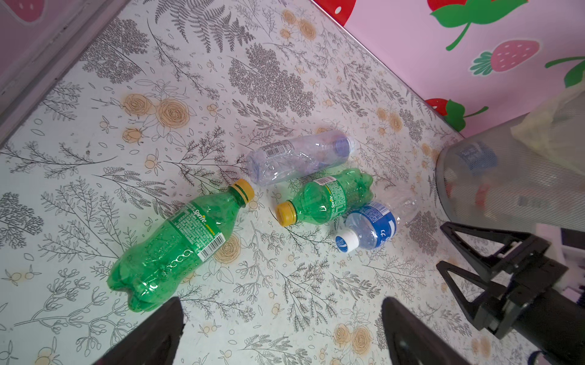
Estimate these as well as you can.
**If a spotlight sweeping sideways lit the blue-labelled bottle at [372, 225] first and then the larger green bottle at [177, 244], which way was it moving, left or right?**
left

**If a fog effect that thickens with distance were added to this image, which of the larger green bottle at [177, 244] or the blue-labelled bottle at [372, 225] would look more washed out?**
the blue-labelled bottle

**If I'm looking into the lens and want the blue-labelled bottle at [372, 225] moved next to the larger green bottle at [177, 244], do I move it to my left or right?**
right

